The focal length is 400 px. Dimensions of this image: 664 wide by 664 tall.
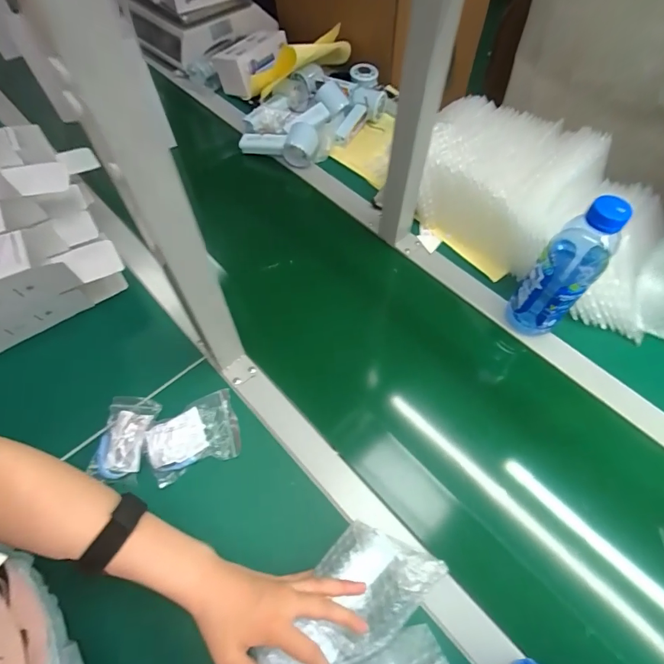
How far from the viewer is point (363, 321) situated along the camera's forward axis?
922 mm

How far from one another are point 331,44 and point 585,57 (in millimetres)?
823

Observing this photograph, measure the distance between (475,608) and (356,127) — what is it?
2.670ft

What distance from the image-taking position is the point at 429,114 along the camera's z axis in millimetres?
495

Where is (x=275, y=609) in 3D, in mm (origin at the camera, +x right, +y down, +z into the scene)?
(-48, 235, 341)

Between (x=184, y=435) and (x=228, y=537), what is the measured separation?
12.9 cm

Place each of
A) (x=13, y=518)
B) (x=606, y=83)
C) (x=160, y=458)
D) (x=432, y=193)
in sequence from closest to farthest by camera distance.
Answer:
(x=13, y=518) < (x=160, y=458) < (x=432, y=193) < (x=606, y=83)

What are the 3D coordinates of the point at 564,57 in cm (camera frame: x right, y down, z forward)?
(68.7, -81.1, 118.7)

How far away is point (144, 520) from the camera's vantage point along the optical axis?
350 millimetres

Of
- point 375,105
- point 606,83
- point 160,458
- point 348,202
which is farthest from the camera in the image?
point 606,83

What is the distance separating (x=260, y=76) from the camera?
32.08 inches

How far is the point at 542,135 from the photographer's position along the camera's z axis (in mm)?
638

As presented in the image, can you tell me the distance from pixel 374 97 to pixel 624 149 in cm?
87.3

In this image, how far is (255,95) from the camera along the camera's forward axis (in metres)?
0.863

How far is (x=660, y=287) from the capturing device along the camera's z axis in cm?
58.6

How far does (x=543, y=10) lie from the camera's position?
115.7 centimetres

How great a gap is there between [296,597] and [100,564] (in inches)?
6.59

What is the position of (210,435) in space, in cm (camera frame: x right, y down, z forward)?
(-15.1, 12.9, 50.2)

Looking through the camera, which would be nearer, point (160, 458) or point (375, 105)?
point (160, 458)

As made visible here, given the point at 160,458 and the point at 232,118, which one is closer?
the point at 160,458

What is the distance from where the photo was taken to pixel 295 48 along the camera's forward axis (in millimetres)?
753

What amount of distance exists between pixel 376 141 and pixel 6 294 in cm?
68.2
